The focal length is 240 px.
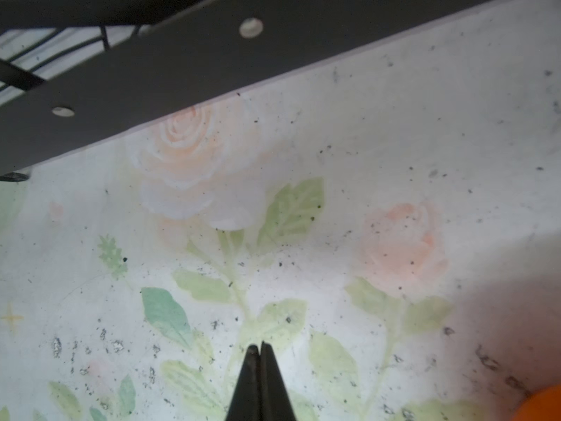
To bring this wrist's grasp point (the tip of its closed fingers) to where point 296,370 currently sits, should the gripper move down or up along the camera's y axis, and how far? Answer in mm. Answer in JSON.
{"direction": "down", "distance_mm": 41}

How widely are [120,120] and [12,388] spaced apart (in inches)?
11.25

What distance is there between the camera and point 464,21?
127 millimetres

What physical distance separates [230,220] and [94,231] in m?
0.117

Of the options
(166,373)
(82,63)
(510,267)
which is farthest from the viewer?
(166,373)

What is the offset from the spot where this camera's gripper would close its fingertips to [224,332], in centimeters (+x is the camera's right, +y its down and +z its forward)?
(-2.9, 2.4, 6.5)

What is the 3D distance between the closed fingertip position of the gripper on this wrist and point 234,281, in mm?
67

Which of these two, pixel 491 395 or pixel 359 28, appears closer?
pixel 359 28

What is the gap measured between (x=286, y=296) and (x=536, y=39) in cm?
16.8

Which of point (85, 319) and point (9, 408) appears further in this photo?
point (9, 408)

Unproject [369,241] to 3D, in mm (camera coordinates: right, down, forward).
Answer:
(49, 17, 138)

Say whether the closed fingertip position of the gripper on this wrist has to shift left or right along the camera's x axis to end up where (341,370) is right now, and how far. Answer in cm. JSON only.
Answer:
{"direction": "right", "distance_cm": 4.6}

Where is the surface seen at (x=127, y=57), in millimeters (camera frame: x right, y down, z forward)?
(-55, -51, 82)

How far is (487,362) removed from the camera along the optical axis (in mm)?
130

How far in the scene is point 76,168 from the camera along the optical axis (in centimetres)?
17.4

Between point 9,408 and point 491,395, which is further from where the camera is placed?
point 9,408

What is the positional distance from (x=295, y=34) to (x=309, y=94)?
4.8 centimetres

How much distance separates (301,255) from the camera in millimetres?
145

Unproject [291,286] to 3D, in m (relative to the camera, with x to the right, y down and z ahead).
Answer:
(0.006, 0.045, 0.146)

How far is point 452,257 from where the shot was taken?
13.1 cm

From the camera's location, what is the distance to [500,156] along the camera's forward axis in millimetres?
126

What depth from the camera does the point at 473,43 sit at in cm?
12.7

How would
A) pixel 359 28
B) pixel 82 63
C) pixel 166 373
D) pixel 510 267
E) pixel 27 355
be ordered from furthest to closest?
pixel 27 355 → pixel 166 373 → pixel 510 267 → pixel 359 28 → pixel 82 63

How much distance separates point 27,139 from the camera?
0.395 ft

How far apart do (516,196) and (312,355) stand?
132mm

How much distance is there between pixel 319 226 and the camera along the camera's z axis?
14.2 centimetres

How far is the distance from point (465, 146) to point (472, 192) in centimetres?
2.2
